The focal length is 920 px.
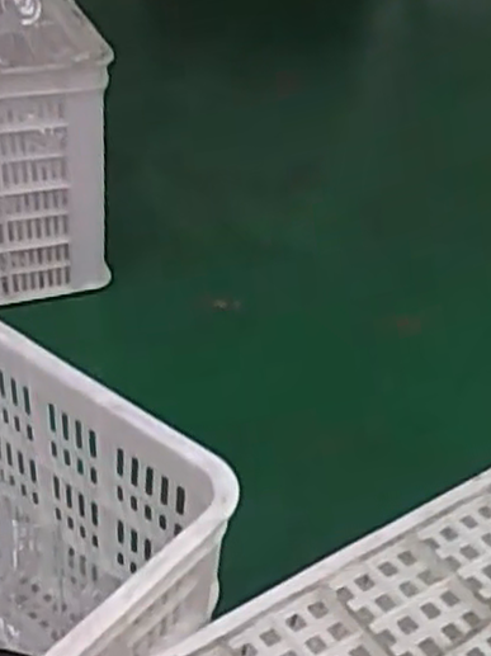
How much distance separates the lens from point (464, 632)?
56.7 cm

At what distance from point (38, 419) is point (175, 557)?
0.246 m

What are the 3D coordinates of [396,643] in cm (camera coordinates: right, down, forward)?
(9.4, 19.6, 55.5)

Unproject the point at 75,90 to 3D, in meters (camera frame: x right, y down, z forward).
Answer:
(-0.210, -0.289, 1.169)

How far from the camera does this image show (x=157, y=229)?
60.88 inches

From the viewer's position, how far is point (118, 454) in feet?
2.526

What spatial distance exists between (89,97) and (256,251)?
0.443 meters

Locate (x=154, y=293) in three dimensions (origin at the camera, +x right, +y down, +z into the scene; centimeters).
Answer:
(-13.4, -4.8, 135.6)

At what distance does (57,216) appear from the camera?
1.276 meters

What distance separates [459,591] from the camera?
0.589 meters

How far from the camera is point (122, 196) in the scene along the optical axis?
1442 millimetres

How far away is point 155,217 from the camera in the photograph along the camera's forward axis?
1.539 meters

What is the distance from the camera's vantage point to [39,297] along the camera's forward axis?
4.393ft

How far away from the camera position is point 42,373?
2.554 ft
